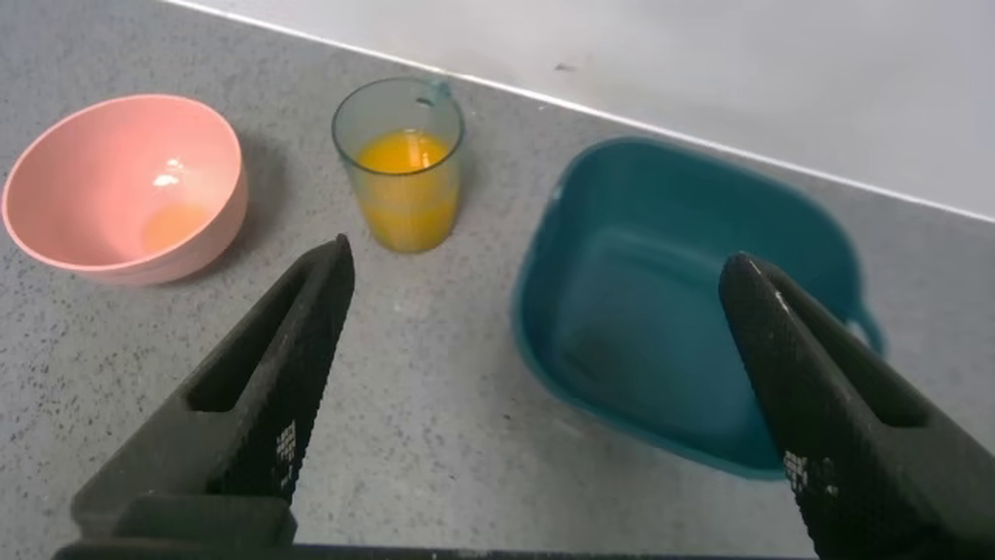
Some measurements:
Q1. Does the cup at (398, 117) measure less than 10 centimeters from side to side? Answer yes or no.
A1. Yes

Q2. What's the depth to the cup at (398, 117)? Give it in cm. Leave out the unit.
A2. 36.4

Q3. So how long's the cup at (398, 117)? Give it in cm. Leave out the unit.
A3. 12.2

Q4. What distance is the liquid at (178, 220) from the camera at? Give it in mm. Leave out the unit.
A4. 395

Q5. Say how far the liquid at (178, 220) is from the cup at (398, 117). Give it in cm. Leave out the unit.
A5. 19.6

